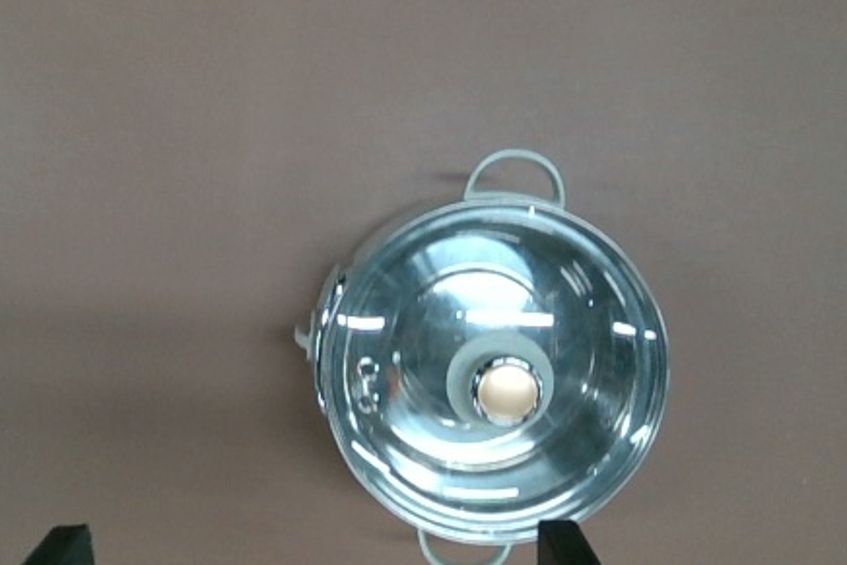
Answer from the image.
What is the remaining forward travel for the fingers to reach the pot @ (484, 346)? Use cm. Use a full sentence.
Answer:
Projected onto the approach axis, the distance from the fingertips to the pot @ (484, 346) comes to 32.7 centimeters.
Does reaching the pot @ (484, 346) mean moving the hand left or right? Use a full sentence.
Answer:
Aligning the TCP with the pot @ (484, 346) requires a shift to the right.
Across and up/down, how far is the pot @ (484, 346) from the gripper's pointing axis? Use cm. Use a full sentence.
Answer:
To line the gripper up with the pot @ (484, 346) in its own frame, it should move 9.1 centimeters to the right and 3.4 centimeters down.
